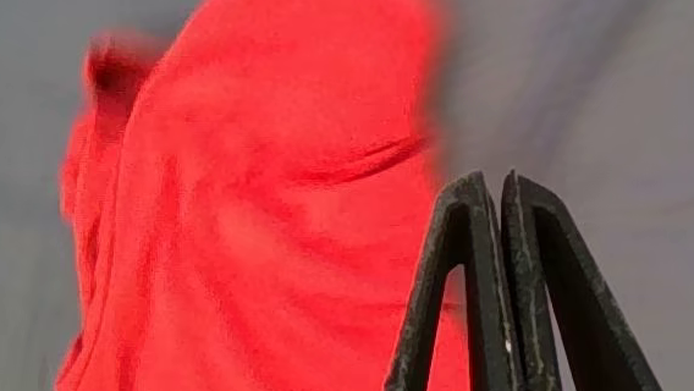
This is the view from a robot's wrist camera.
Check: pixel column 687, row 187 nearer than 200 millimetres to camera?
No.
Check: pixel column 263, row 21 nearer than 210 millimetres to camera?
No.
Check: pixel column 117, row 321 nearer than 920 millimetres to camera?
Yes.
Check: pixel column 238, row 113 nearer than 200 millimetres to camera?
No.
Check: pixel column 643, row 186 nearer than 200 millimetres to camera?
No.
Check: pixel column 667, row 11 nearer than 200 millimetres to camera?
No.
